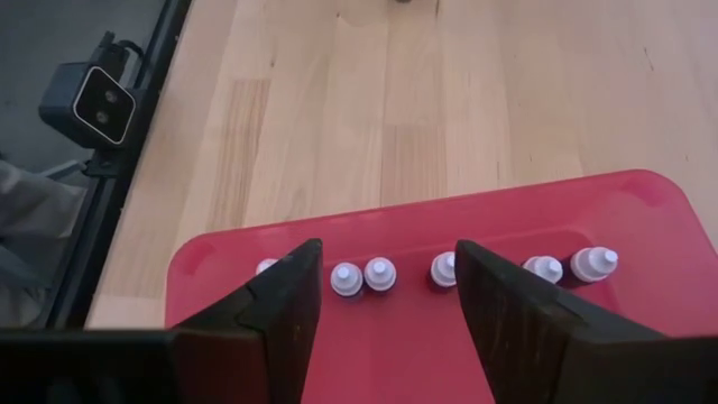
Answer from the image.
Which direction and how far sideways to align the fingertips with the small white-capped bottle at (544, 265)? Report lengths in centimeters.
That's 8.6 cm right.
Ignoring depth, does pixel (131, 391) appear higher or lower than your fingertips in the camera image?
Pixel (131, 391) is lower in the camera image.
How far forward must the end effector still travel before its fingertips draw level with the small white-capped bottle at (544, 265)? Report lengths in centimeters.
Approximately 6.9 cm.
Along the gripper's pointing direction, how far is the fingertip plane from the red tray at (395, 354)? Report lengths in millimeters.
About 75 mm.
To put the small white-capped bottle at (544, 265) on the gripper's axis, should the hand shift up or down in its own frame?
It's down in the gripper's frame.
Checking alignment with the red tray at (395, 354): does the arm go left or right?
Right.
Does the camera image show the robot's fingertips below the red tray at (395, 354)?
No.
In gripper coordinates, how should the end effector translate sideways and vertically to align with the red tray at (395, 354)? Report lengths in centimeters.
Shift 1.2 cm right and 10.5 cm down.
